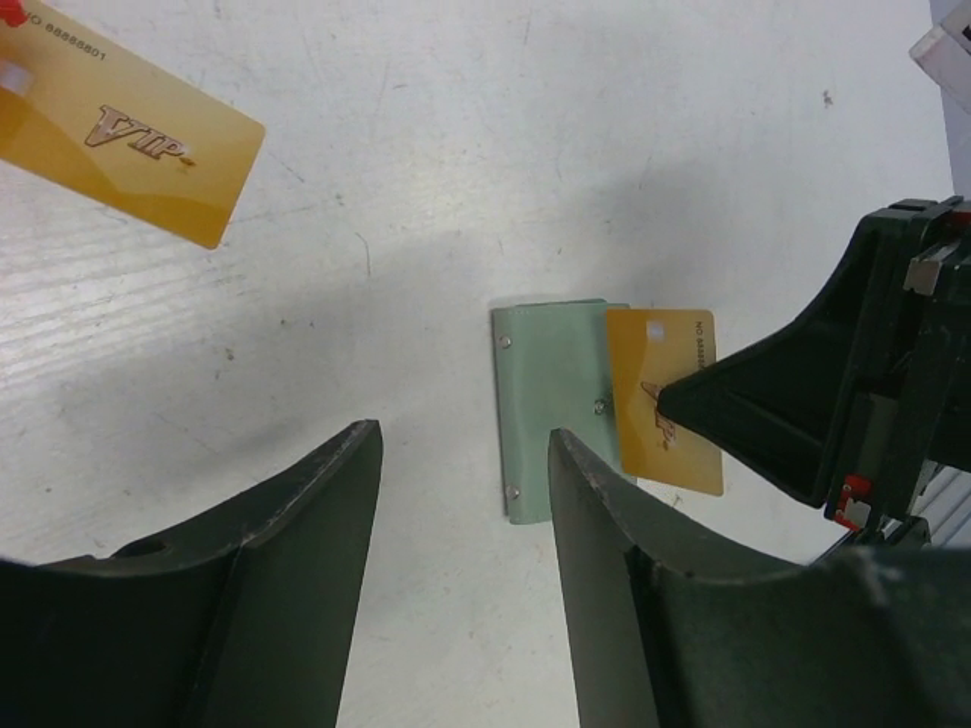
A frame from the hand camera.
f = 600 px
the gold card at (96,120) fingertip range (centimetres):
17
